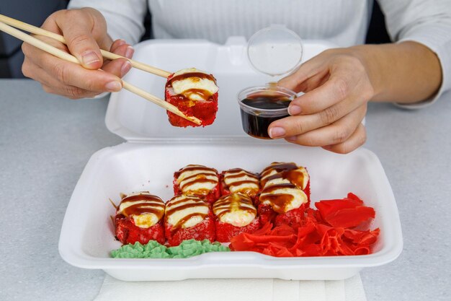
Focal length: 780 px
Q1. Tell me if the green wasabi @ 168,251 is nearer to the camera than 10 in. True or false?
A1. false

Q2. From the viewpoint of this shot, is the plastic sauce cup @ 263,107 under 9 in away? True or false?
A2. false

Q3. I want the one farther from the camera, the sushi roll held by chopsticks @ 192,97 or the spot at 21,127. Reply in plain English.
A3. Of the pair the sushi roll held by chopsticks @ 192,97 and the spot at 21,127, the one farther out is the spot at 21,127.

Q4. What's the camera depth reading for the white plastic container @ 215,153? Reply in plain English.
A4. In this image, the depth of the white plastic container @ 215,153 is roughly 23.9 in.

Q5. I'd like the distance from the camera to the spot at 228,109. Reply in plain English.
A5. The range from the camera to the spot at 228,109 is 26.0 in.

